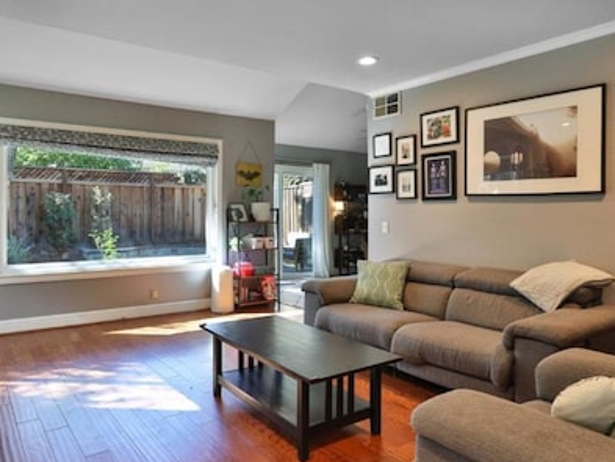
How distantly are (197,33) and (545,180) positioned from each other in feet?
8.54

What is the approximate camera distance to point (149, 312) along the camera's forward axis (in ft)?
17.1

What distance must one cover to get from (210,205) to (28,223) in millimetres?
1993

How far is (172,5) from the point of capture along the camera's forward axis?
2.59 meters

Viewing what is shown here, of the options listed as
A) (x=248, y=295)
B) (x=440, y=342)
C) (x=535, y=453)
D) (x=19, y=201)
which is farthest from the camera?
(x=248, y=295)

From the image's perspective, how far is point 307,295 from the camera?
4.08 meters

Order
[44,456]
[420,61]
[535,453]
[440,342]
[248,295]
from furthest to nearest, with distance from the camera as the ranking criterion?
1. [248,295]
2. [420,61]
3. [440,342]
4. [44,456]
5. [535,453]

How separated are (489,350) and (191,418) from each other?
178 centimetres

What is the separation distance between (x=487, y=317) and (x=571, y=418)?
6.49ft

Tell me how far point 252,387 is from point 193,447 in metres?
0.53

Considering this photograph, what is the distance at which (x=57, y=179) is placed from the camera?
4.72 metres

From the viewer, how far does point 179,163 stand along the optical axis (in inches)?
216

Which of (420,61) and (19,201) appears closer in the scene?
(420,61)

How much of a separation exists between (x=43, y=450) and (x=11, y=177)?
10.2 feet

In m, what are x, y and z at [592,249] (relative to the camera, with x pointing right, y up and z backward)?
(1.86, -0.12, -3.20)

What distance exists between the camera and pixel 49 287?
460 cm

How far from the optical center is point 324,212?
8.40 meters

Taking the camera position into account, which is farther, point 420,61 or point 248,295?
point 248,295

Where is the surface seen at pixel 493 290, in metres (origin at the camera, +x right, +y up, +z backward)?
(1.30, -0.41, -3.39)

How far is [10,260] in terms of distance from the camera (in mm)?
4486

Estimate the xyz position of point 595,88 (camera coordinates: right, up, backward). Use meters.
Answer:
(1.86, 0.93, -3.11)

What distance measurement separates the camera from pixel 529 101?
3.46 m

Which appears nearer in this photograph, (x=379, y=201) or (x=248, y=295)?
(x=379, y=201)
